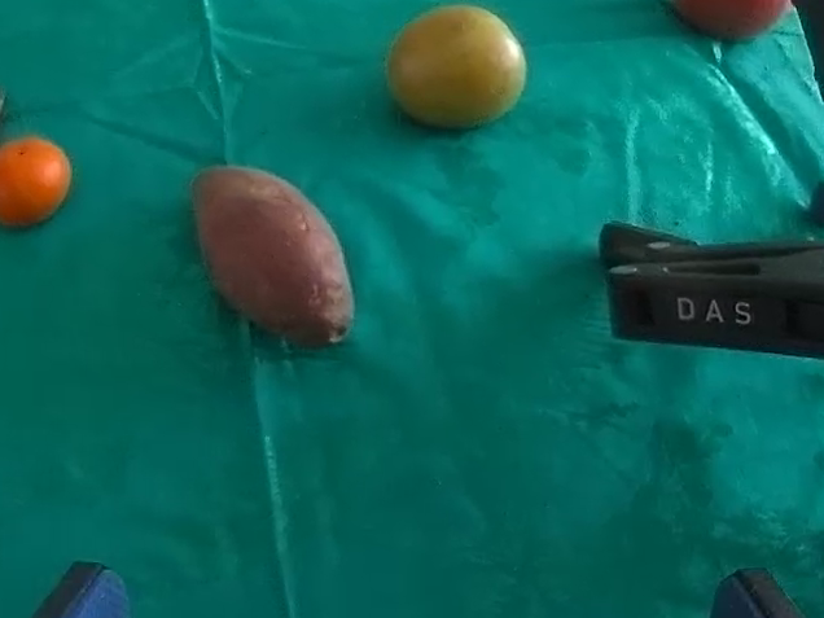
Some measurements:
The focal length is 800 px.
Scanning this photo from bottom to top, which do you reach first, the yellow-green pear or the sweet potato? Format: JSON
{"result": "the sweet potato"}
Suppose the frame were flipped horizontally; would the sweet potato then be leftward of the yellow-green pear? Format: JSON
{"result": "no"}
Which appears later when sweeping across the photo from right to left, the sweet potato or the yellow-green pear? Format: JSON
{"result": "the sweet potato"}
